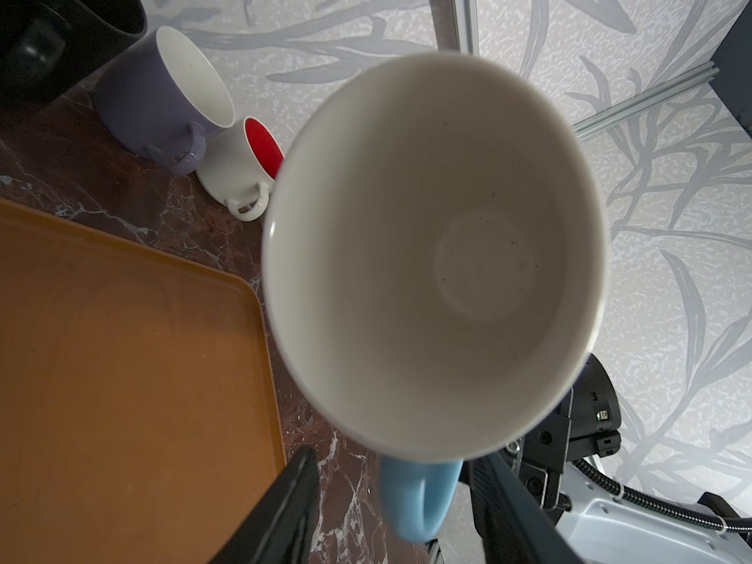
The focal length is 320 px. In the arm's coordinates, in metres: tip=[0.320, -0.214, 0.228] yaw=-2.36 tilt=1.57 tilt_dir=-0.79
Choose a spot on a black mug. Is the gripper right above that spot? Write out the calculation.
Black mug: at (23, 48)
Going straight down, the gripper lands at: (393, 464)
Error right in the picture ~ -0.195 m
Error up in the picture ~ 0.158 m
Picture right, in the arm's axes = (cos(yaw), sin(yaw)) = (cos(-2.36), sin(-2.36)) = (-0.710, -0.704)
Picture up, in the arm's axes = (-sin(yaw), cos(yaw)) = (0.704, -0.710)
Move = error right * picture right + error up * picture up = -0.195 * (-0.710, -0.704) + 0.158 * (0.704, -0.710) = (0.250, 0.025) m
Goal = tip + move = (0.320, -0.214) + (0.250, 0.025) = (0.570, -0.189) m
Length of the move = sqrt(0.250**2 + 0.025**2) = 0.251 m
Lined up (within 0.02 m)? 0.251 >= 0.02, so no
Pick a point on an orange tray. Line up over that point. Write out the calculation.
Orange tray: at (117, 453)
Going straight down, the gripper lands at: (393, 464)
Error right in the picture ~ 0.017 m (measured parallel to the ground, though from here the point appears left of the landing spot)
Error up in the picture ~ 0.081 m
Picture right, in the arm's axes = (cos(yaw), sin(yaw)) = (cos(-2.36), sin(-2.36)) = (-0.710, -0.704)
Picture up, in the arm's axes = (-sin(yaw), cos(yaw)) = (0.704, -0.710)
Move = error right * picture right + error up * picture up = 0.017 * (-0.710, -0.704) + 0.081 * (0.704, -0.710) = (0.045, -0.069) m
Goal = tip + move = (0.320, -0.214) + (0.045, -0.069) = (0.365, -0.283) m
Length of the move = sqrt(0.045**2 + (-0.069)**2) = 0.082 m
Lined up before moving (within 0.02 m)? 0.082 >= 0.02, so no
